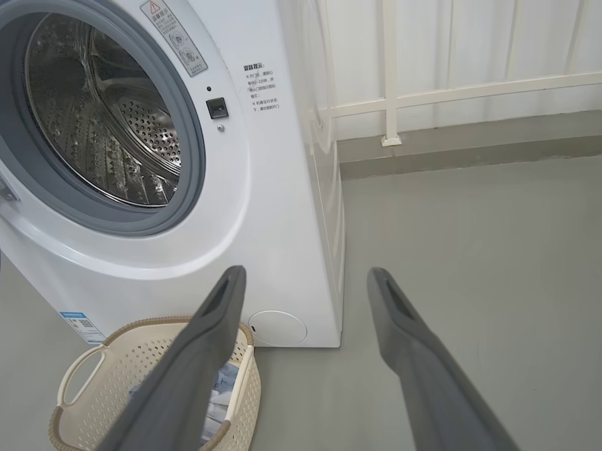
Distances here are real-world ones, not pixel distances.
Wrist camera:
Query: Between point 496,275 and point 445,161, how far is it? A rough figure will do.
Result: ~54 cm.
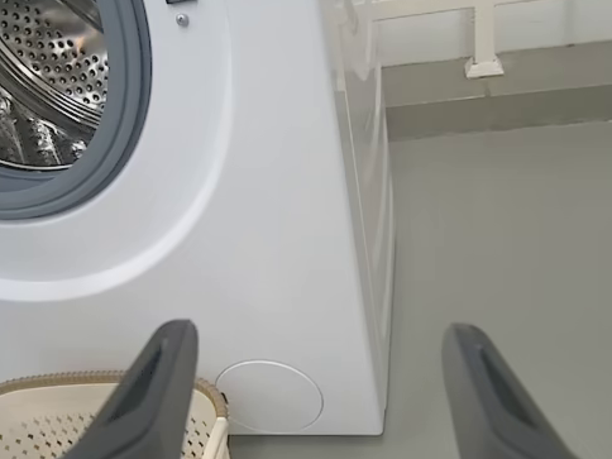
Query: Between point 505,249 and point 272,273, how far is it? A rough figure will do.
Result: ~47 cm.
